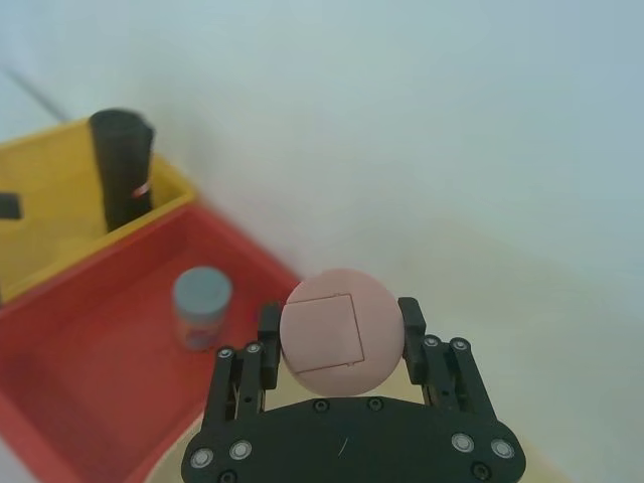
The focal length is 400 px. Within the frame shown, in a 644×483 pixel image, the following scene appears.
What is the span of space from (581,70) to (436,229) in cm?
13.6

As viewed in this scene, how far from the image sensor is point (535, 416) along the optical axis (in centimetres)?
32.7

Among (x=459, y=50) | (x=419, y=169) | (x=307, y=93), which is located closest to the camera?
(x=459, y=50)

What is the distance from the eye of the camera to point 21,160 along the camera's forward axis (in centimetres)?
42.7

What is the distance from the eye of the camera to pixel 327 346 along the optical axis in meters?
0.148

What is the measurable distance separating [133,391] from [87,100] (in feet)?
1.272

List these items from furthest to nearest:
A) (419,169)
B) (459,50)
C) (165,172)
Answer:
(165,172)
(419,169)
(459,50)

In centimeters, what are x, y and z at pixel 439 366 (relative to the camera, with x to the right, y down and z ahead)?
(4.1, 4.5, 14.0)

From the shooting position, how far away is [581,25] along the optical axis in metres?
0.187

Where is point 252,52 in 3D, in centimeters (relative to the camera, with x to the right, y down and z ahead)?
(-5.9, -15.4, 32.2)

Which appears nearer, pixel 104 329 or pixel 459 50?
pixel 459 50

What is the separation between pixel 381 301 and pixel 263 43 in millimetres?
249

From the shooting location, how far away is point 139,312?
0.404m

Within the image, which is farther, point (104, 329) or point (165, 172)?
point (165, 172)

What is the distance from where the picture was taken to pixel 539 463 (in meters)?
0.342

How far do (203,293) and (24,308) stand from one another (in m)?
0.140

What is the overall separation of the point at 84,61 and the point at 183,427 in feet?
1.470

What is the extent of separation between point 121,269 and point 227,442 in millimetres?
336

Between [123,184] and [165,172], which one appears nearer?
[123,184]

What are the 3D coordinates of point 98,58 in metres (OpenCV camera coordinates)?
(-0.264, -0.213, 0.458)

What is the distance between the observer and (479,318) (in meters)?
0.315

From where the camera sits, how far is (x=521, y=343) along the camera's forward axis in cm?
30.1

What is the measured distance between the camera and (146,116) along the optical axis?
0.454m
